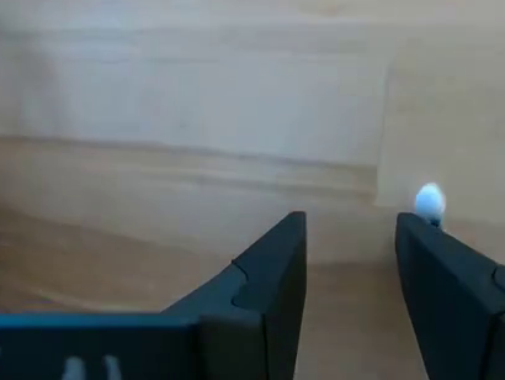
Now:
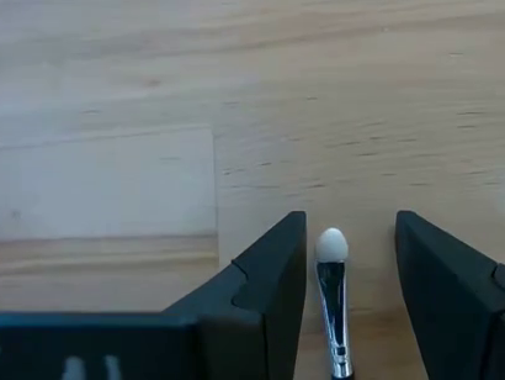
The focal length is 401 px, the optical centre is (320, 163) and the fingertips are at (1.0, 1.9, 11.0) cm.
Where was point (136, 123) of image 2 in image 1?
[310, 49]
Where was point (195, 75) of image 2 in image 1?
[375, 9]
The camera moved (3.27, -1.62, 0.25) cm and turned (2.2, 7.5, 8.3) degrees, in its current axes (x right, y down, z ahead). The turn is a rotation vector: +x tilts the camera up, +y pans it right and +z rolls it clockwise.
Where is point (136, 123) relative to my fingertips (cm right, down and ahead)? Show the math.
Match in image 1: (310, 49)
Lens distortion: small
Without the rotation = (310, 49) rotated by (-2.2, -7.5, -8.3) degrees = (242, 70)
Shift in x = 242 - 136 = 106 px
Pixels from centre = 242 - 320 = -78 px
Depth = (focal length * move right - pixels from centre * move ahead) / shift = (401 * 3.27 - (-78) * 0.25) / 106 = (1311.27 - (-19.5)) / 106 = 1330.77 / 106 = 12.6 cm
Right of the camera = (x - centre x) * depth / focal length = (136 - 320) * 12.6 / 401 = -5.8 cm
Down from the camera = (y - centre y) * depth / focal length = (123 - 163) * 12.6 / 401 = -1.3 cm
Offset = (right, down, depth) - fingertips = (-5.8, -1.3, 12.6) - (1.0, 1.9, 11.0) = (-6.8, -3.2, 1.6) cm
Between the fingers? no
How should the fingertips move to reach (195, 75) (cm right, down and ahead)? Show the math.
Match in image 1: (375, 9)
Lens distortion: small
Without the rotation = (375, 9) rotated by (-2.2, -7.5, -8.3) degrees = (301, 25)
Shift in x = 301 - 195 = 106 px
Pixels from centre = 301 - 320 = -19 px
Depth = (focal length * move right - pixels from centre * move ahead) / shift = (401 * 3.27 - (-19) * 0.25) / 106 = (1311.27 - (-4.75)) / 106 = 1316.02 / 106 = 12.4 cm
Right of the camera = (x - centre x) * depth / focal length = (195 - 320) * 12.4 / 401 = -3.9 cm
Down from the camera = (y - centre y) * depth / focal length = (75 - 163) * 12.4 / 401 = -2.7 cm
Offset = (right, down, depth) - fingertips = (-3.9, -2.7, 12.4) - (1.0, 1.9, 11.0) = (-4.9, -4.6, 1.4) cm
Between the fingers? no
